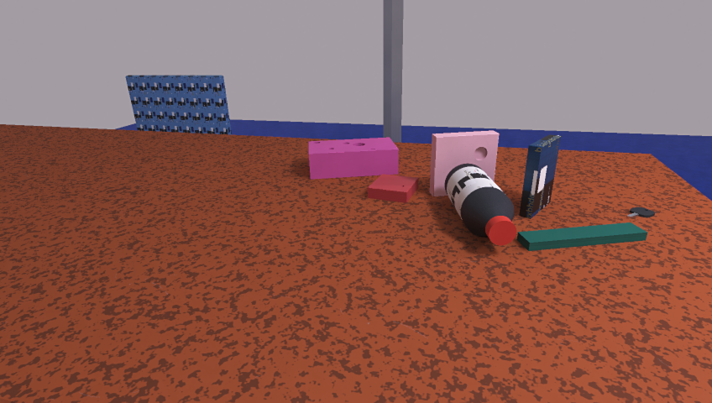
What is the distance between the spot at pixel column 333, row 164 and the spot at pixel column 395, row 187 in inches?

5.5

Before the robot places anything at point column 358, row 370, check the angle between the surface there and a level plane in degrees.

0

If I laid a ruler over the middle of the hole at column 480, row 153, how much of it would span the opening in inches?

0.8

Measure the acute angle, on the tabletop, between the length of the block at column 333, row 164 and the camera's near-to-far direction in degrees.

84

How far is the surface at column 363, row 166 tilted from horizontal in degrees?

90

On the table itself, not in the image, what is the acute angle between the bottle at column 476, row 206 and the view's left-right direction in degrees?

89

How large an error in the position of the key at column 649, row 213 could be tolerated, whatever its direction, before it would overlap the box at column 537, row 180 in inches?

3.7

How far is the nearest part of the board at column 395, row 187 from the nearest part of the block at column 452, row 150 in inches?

0.8

